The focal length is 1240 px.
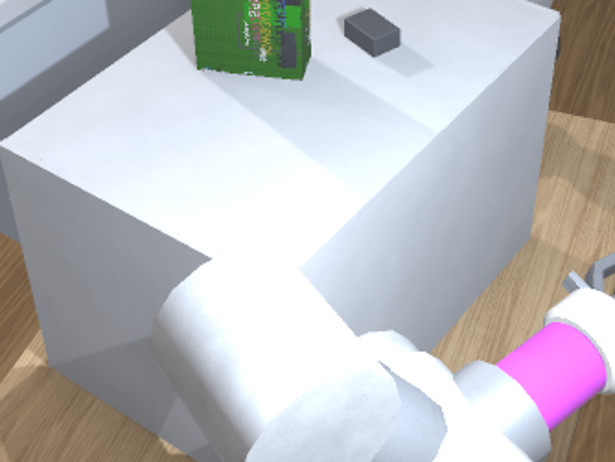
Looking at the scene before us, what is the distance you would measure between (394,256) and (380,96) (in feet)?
0.43

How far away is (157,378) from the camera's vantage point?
105.0cm

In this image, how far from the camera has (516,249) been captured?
1.27 meters

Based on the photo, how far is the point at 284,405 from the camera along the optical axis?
669 millimetres

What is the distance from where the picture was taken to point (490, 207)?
1.16 metres

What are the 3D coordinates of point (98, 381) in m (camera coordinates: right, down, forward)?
(-0.189, 0.137, 1.127)

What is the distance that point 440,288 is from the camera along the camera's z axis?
113.5 centimetres

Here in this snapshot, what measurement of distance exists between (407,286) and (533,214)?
0.26m

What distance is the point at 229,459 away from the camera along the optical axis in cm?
69.6

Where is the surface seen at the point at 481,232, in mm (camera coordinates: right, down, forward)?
(162, 2, 1164)

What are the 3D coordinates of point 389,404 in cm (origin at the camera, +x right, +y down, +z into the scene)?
(4.7, 10.0, 72.2)

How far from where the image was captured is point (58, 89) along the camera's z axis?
1.26m

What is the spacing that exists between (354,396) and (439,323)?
18.93 inches

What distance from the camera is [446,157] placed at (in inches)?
40.20

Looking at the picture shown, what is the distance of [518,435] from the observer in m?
0.81
